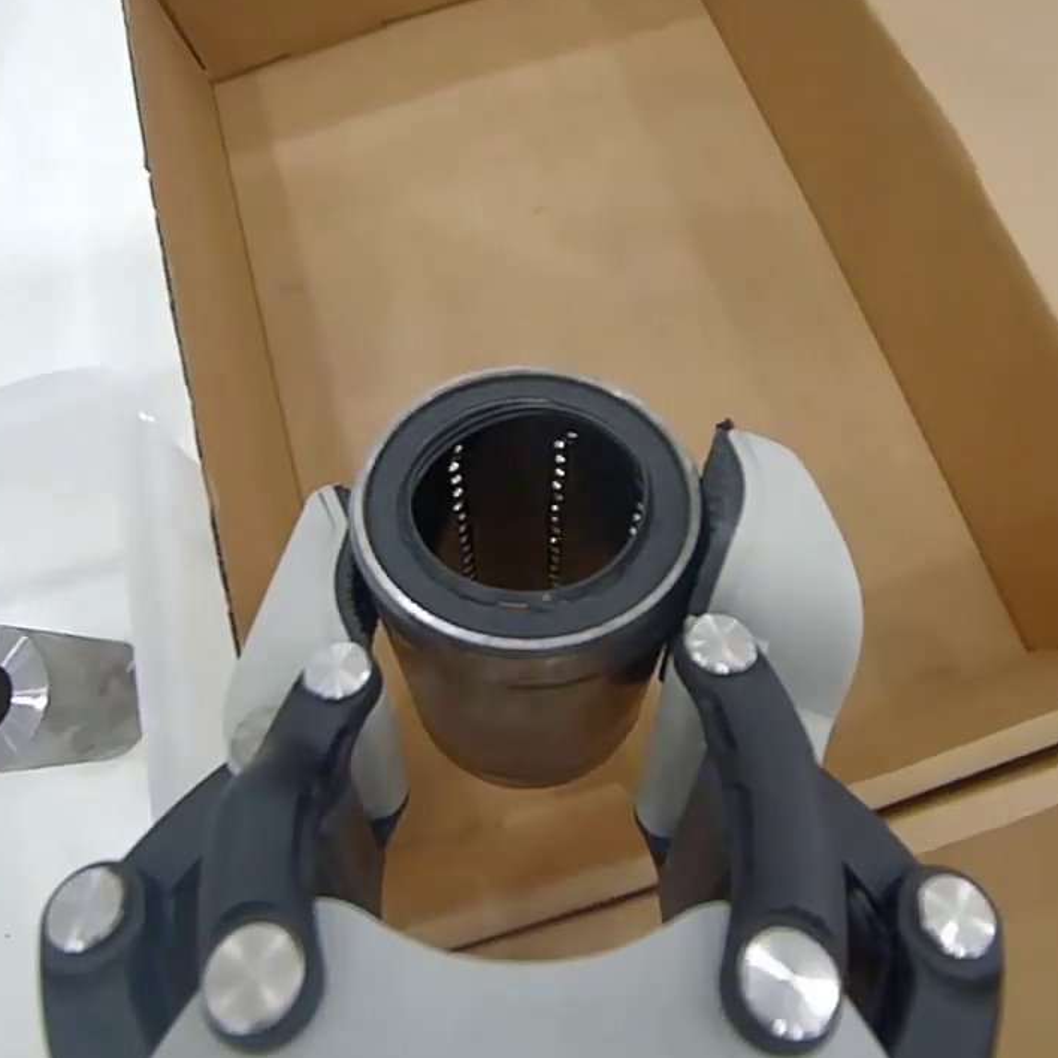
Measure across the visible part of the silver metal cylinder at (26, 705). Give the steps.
Real size ≈ 3.7 cm
Opposite edges: (19, 628), (32, 769)
Size in pixels = √((32 - 19)² + (769 - 628)²) = 142 px
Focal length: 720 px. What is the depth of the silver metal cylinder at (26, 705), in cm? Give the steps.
Depth = focal length × real size / size in pixels = 720 × 3.7 / 142 = 18.8 cm
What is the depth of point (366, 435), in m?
0.241
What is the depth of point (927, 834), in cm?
13.9
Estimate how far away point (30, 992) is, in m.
0.200
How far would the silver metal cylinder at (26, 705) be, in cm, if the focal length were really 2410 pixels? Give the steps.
Depth = focal length × real size / size in pixels = 2410 × 3.7 / 142 = 62.8 cm
